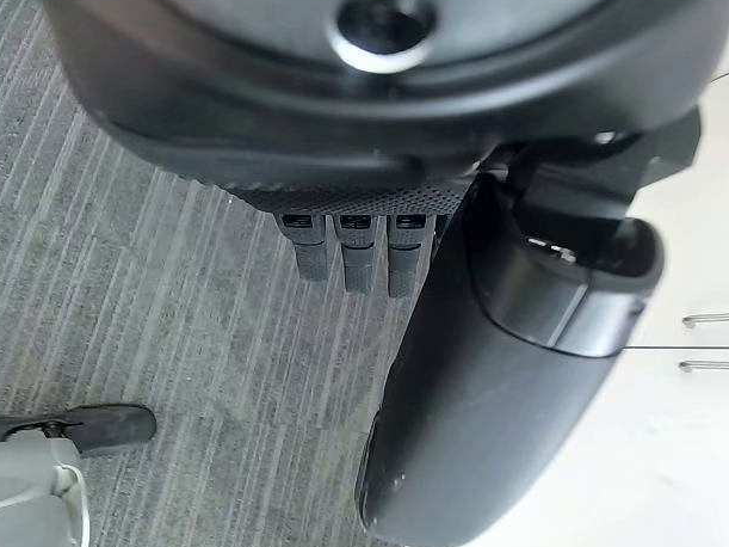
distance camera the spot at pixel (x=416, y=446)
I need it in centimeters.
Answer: 7.0 centimeters
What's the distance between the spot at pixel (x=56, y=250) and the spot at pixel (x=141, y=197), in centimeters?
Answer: 12.4 centimeters
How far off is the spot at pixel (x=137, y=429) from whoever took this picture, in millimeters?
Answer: 504 millimeters
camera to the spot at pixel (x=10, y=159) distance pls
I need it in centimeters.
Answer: 48.1 centimeters
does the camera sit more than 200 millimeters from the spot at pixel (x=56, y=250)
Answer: Yes
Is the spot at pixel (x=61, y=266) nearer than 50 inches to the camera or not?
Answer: Yes
